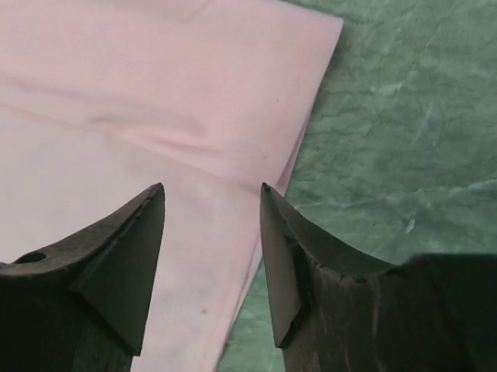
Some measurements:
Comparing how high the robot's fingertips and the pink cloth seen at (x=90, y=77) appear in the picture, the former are lower.
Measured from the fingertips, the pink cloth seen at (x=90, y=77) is 5.1 inches away.
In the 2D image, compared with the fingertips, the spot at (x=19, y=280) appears lower.
